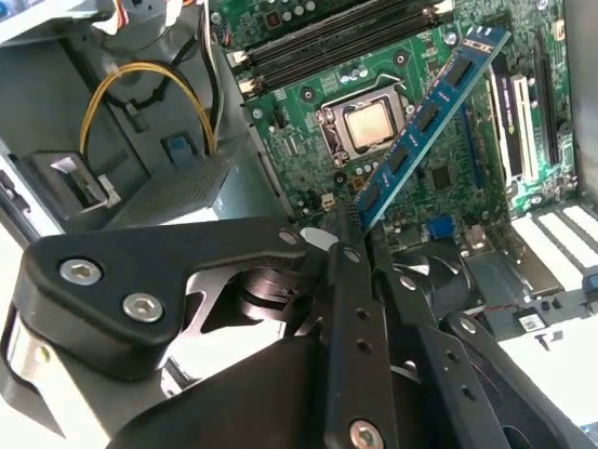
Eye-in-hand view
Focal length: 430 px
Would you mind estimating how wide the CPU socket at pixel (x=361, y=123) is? 2.6 in
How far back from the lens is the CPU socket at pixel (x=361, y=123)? 13.4 in
